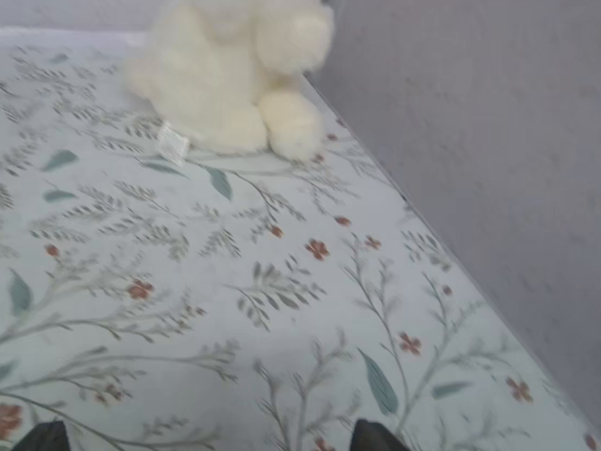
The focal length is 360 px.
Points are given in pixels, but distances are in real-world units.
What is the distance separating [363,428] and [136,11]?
0.488 metres

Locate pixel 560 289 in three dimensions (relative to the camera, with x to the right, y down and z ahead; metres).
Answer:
(0.181, 0.045, 0.321)

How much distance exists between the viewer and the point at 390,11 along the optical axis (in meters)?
0.427

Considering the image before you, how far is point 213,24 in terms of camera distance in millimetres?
240

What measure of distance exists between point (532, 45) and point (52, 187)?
36.4cm

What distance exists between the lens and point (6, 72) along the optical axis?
1.011 feet

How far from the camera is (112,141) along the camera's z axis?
0.938 feet

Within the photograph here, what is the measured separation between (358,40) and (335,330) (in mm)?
360

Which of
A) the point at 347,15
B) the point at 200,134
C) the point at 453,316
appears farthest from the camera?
the point at 347,15

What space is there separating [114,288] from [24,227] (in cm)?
7.8

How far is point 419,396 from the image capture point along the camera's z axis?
221 millimetres

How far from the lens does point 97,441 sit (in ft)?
0.486

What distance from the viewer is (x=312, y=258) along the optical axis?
0.265m

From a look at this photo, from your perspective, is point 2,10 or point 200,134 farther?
point 2,10

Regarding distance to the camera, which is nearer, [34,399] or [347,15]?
[34,399]

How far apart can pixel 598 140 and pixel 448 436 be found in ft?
0.671

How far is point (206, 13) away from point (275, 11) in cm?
4.8

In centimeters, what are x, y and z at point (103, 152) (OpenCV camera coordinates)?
(-16.2, -5.7, 27.3)

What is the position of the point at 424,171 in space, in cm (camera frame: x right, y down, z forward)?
(11.6, -4.9, 40.9)

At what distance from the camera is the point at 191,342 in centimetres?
19.5

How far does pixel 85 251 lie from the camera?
209 millimetres

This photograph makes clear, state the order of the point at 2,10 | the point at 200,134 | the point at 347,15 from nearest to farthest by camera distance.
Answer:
1. the point at 200,134
2. the point at 2,10
3. the point at 347,15

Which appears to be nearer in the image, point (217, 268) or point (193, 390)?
point (193, 390)
